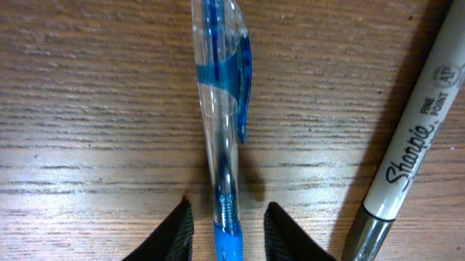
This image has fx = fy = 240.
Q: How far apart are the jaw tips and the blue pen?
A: about 6.5 cm
